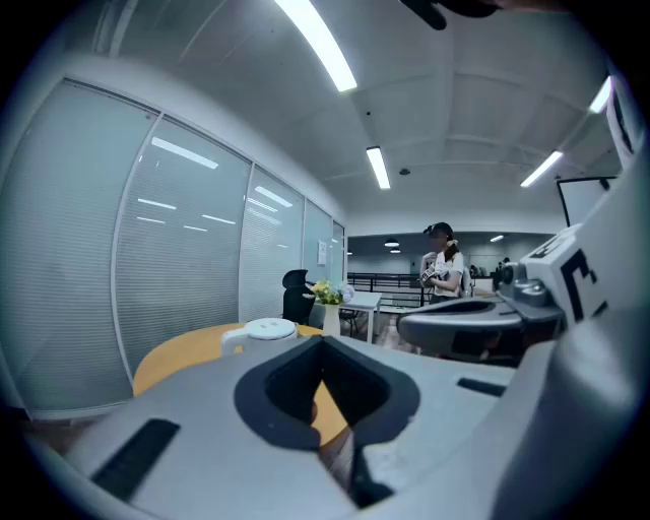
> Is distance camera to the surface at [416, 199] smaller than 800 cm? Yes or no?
Yes
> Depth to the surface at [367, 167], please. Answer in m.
2.981 m
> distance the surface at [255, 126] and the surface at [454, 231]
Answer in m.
4.490 m
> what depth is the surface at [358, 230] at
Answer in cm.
421.2 cm
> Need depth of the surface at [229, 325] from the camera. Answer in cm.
91.2 cm
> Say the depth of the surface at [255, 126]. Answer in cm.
150.0 cm
